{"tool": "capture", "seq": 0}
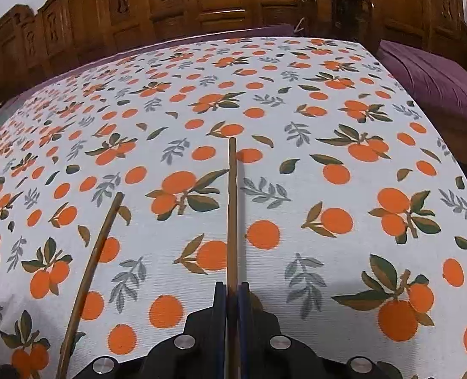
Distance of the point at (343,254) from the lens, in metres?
Around 0.144 metres
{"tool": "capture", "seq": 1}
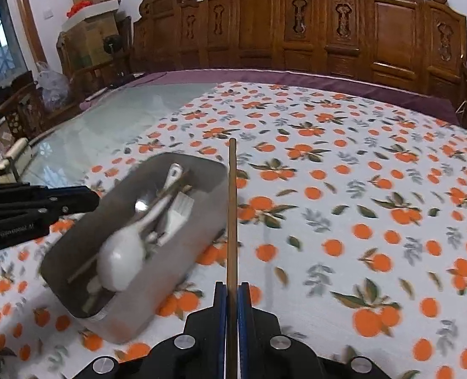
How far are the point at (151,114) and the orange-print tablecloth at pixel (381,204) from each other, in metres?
Around 0.558 metres
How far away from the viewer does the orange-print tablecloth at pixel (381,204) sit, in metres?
Around 0.274 metres
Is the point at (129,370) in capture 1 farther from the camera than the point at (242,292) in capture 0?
No
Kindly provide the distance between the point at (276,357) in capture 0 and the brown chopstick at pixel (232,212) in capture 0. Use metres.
Around 0.111 metres
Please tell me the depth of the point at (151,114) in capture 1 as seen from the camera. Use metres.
Around 0.622 metres
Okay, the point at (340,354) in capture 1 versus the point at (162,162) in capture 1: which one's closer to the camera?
The point at (340,354) in capture 1
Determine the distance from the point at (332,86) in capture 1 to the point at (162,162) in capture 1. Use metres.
Around 0.881 metres
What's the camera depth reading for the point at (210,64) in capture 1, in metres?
Around 1.451 metres
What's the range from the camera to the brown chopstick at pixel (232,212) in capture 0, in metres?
Around 0.172 metres
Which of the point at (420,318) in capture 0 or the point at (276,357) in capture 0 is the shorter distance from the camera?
The point at (276,357) in capture 0
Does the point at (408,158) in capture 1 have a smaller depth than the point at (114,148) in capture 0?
No
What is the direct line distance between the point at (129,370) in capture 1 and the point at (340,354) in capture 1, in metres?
Around 0.165 metres
